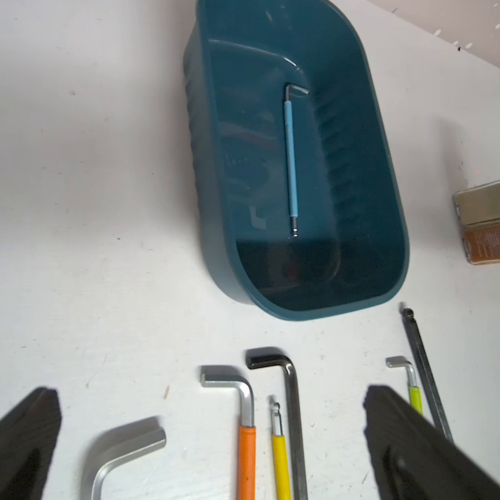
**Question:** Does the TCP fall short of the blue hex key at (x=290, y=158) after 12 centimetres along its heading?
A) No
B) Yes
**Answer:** B)

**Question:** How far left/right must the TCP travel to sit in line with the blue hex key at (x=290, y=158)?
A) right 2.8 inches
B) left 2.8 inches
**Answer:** A)

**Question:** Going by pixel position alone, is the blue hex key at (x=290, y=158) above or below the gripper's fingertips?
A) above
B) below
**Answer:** A)

